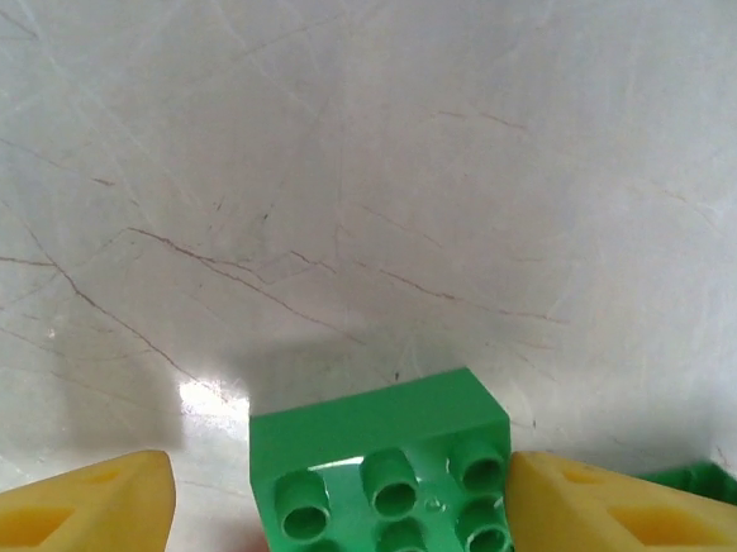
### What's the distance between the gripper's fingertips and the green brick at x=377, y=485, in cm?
1.0 cm

